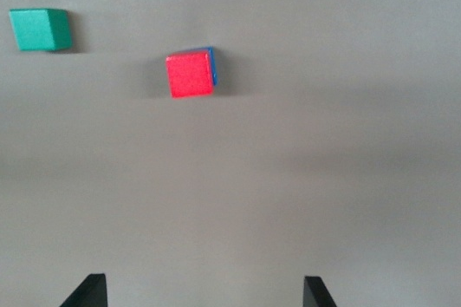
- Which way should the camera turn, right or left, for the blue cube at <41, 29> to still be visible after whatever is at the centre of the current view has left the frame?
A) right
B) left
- B)
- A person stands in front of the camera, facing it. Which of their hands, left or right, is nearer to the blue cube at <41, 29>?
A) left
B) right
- B)
